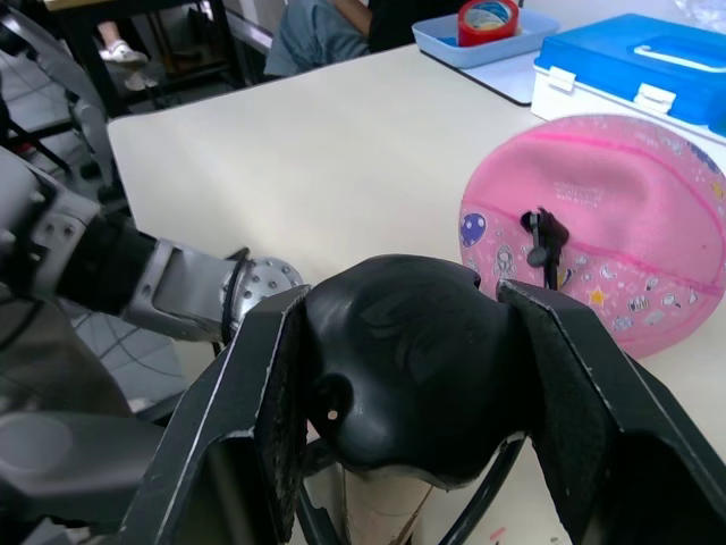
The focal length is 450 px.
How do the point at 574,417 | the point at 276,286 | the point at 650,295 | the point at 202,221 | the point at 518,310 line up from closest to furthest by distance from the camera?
the point at 574,417
the point at 518,310
the point at 650,295
the point at 276,286
the point at 202,221

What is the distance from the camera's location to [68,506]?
394 millimetres

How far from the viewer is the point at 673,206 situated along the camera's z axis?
0.230 meters

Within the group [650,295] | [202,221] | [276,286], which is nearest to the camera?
[650,295]

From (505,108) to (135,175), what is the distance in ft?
1.714

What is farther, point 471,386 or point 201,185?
point 201,185

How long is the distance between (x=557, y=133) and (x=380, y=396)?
10.37 inches

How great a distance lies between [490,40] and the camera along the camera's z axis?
727 mm

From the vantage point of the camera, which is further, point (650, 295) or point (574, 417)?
point (650, 295)

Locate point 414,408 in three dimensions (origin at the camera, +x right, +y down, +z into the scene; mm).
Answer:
(8, 22, 69)

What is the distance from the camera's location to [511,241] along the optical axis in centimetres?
29.3

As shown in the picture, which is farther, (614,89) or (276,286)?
(614,89)

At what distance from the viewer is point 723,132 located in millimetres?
422

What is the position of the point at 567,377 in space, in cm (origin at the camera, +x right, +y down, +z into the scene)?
(3.1, 1.7, 6.7)

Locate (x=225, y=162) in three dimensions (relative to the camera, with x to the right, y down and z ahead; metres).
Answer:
(-0.182, -0.140, 0.582)

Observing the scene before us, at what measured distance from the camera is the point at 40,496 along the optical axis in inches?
14.75

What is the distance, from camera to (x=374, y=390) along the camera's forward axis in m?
0.071

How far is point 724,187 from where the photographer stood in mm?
249

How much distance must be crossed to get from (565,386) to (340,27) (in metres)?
1.449

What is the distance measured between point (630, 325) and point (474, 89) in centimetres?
54.8

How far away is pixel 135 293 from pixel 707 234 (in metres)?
0.328

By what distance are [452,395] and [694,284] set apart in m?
0.236

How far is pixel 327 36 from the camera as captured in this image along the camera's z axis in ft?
4.322
